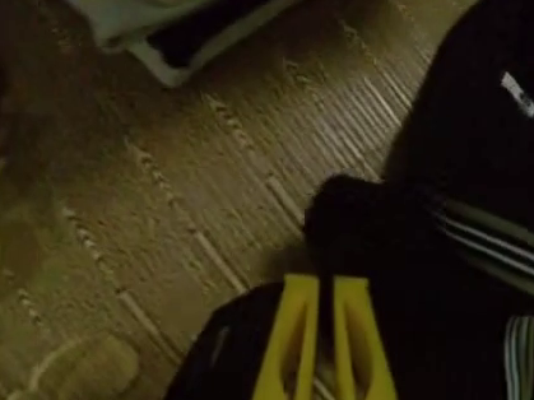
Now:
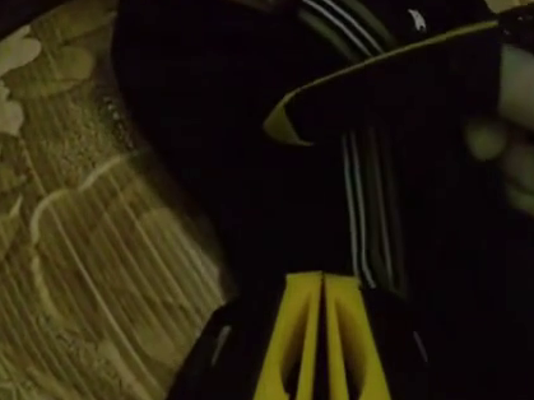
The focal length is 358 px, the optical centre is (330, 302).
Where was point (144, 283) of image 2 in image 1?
out of view
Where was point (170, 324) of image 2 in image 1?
out of view
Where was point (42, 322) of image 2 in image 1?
out of view
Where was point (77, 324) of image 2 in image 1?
out of view
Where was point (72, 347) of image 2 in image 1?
out of view
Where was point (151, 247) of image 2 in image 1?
out of view
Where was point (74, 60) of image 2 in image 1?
out of view
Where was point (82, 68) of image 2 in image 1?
out of view
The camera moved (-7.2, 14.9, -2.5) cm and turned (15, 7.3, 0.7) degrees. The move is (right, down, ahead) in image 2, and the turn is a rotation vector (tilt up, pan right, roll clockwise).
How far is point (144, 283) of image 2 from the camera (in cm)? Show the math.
Match in image 1: out of view, so can't triangulate
Estimated depth ≈ 15.3 cm
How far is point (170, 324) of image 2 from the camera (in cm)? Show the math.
Match in image 1: out of view, so can't triangulate
Estimated depth ≈ 15.4 cm
